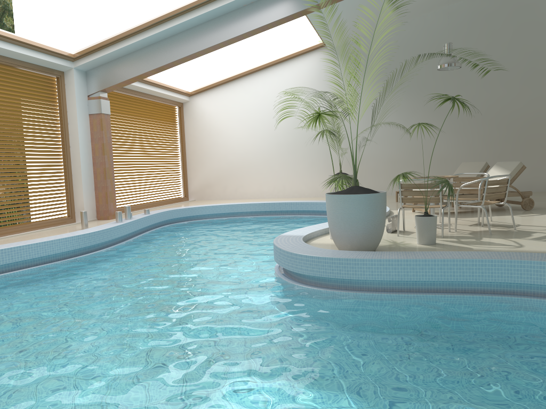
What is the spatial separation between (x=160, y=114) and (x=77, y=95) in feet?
14.0

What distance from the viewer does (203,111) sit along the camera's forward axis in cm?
1434

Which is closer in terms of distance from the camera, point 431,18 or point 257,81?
point 431,18

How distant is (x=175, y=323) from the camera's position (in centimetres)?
382

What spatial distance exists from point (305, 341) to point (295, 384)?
0.66 m

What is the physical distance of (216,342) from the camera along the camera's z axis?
3370mm

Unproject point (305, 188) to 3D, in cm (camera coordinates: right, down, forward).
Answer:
(94, -47, 1376)

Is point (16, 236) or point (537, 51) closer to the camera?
point (16, 236)

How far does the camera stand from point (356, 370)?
2.81 m

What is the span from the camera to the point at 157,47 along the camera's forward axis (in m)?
9.20

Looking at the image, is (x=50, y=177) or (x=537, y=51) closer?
(x=50, y=177)

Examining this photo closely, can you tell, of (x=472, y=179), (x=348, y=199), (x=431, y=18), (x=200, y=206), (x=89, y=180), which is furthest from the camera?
(x=431, y=18)

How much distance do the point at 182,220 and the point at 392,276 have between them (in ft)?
24.6

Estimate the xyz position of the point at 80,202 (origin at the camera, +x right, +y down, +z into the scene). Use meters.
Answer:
(-3.88, -0.05, 9.52)

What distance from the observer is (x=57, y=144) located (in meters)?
9.49

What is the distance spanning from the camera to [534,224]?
6.59 meters

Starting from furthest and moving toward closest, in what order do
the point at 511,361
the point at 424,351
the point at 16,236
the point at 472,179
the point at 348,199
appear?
the point at 16,236
the point at 472,179
the point at 348,199
the point at 424,351
the point at 511,361

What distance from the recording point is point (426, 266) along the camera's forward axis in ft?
14.0

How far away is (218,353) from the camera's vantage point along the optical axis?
3156 millimetres

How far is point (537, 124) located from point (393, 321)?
1064 cm

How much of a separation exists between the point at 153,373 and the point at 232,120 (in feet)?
38.7

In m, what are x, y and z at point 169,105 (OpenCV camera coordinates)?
(-3.10, -2.97, 14.22)

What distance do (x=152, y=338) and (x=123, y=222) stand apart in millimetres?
5246
